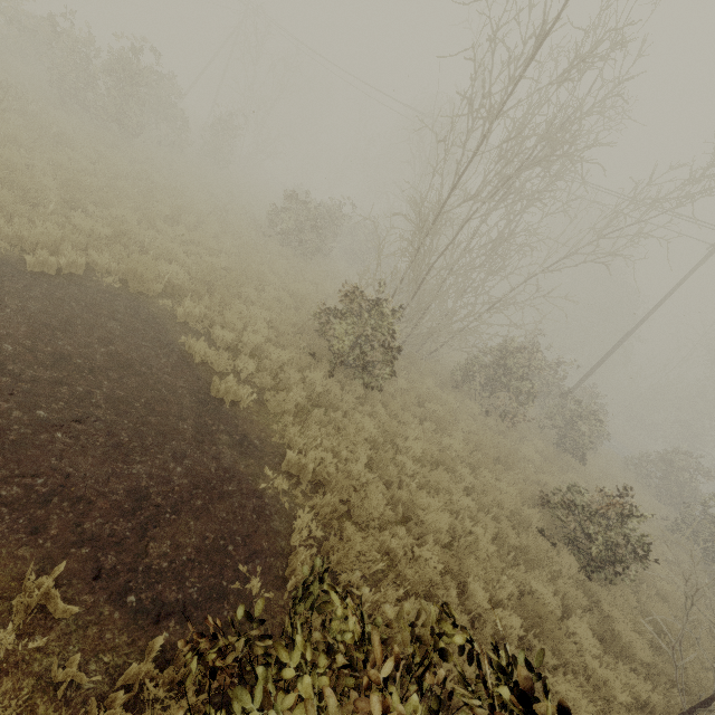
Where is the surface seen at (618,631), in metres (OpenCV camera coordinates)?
(4.84, 5.09, 6.63)

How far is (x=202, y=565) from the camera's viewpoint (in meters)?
3.92

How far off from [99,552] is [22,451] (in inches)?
56.2

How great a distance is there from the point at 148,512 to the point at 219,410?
220cm

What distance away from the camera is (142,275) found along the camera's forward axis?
25.2 ft

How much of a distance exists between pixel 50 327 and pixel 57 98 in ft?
48.9

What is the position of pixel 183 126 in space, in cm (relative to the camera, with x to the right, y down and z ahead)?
(-971, -1290, 1998)

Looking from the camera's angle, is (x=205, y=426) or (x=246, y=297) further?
(x=246, y=297)

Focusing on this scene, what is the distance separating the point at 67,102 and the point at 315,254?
12.3 m

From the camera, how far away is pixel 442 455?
8078mm

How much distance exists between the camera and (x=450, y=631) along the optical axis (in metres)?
1.90

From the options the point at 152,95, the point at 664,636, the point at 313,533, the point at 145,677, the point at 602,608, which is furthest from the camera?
the point at 152,95

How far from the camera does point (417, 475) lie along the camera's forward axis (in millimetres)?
7445

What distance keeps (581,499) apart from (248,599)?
8243 millimetres

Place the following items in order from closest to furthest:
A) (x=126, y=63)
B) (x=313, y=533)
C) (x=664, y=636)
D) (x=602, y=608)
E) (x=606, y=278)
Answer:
(x=313, y=533), (x=602, y=608), (x=664, y=636), (x=126, y=63), (x=606, y=278)

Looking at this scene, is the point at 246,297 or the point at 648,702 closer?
the point at 648,702

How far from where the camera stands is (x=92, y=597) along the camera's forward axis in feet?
10.4

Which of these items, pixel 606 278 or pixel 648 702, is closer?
pixel 648 702

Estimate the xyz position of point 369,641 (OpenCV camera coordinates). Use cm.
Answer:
(7, 178, 224)

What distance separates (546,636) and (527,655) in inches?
30.7

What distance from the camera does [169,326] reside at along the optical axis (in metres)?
7.20

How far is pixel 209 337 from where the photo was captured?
304 inches
